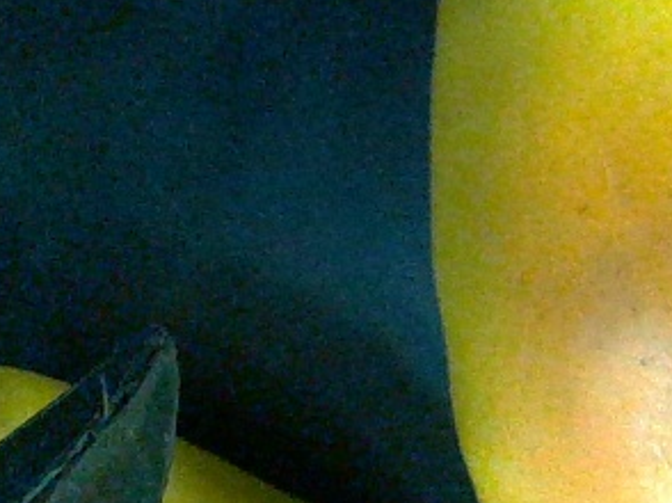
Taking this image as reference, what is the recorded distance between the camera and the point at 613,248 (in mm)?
87

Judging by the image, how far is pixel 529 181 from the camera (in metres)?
0.09

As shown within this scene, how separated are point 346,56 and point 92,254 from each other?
6.1 cm

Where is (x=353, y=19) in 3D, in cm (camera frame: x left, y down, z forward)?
(-0.3, -3.7, 14.2)

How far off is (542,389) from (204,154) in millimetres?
83

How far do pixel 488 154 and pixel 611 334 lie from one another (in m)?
0.02

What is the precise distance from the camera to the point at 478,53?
9.4cm

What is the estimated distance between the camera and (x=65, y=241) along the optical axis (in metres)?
0.17

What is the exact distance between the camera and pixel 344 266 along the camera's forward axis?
15.7 centimetres

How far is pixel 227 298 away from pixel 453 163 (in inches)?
2.99

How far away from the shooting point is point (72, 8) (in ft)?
0.51

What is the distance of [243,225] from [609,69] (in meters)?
0.09

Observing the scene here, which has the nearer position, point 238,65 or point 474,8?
point 474,8

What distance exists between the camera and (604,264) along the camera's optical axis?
0.289 ft

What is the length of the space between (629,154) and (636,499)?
1.46 inches

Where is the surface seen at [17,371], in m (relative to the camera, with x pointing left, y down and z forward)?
(0.053, 0.020, 0.165)

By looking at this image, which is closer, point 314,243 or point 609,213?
point 609,213

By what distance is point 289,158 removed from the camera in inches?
6.05

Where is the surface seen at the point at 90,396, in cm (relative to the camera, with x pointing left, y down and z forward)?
(2.2, 1.3, 9.1)

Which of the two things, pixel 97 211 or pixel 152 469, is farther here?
pixel 97 211

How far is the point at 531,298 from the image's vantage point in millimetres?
93
